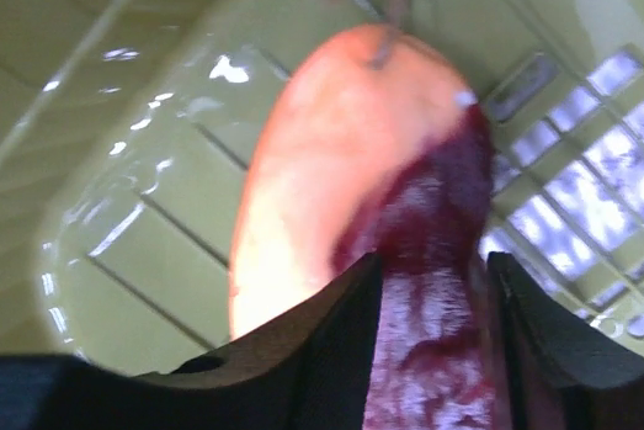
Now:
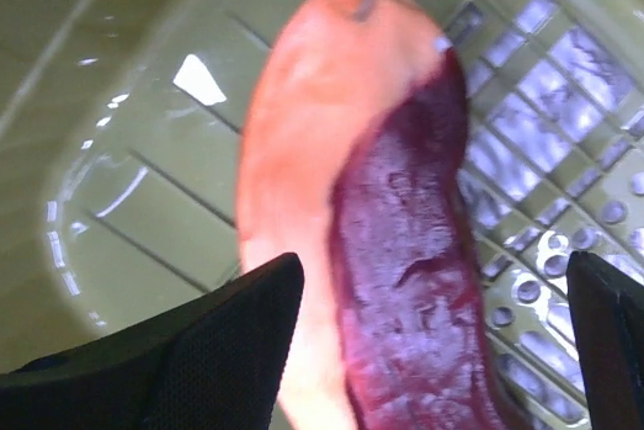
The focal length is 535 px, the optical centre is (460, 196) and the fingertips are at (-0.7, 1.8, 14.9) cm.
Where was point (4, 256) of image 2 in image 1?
out of view
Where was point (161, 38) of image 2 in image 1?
[181, 71]
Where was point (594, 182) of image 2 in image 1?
out of view
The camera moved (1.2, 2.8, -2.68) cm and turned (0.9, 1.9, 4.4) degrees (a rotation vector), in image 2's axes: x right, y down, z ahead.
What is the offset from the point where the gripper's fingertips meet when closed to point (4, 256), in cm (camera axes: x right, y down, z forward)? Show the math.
In image 1: out of view, so can't triangulate
Depth ≈ 20.1 cm
Right of the camera ≈ -17.4 cm
Down from the camera ≈ 2.3 cm
From the fingertips = (right, down, depth) − fingertips = (-17.4, 2.3, 20.1) − (-0.7, 1.8, 14.9) = (-16.7, 0.5, 5.2) cm
Between the fingers? no
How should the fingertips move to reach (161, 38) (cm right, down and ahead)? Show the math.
In image 1: (181, 71)
Lens distortion: small
Corrected for the turn = (181, 71) rotated by (-0.9, -1.9, -4.4) degrees = (150, 100)
Shift in y = 100 − 38 = 62 px
Pixels from centre = 100 − 196 = -96 px
Depth = (focal length × move down − pixels from centre × move ahead) ÷ shift = (535 × 2.8 − (-96) × (-2.68)) ÷ 62 = (1498 − 257.28) ÷ 62 = 1240.72 ÷ 62 = 20.0 cm
Right of the camera ≈ -11.3 cm
Down from the camera ≈ -6.0 cm
From the fingertips = (right, down, depth) − fingertips = (-11.3, -6.0, 20.0) − (-0.7, 1.8, 14.9) = (-10.6, -7.8, 5.1) cm
Between the fingers? no
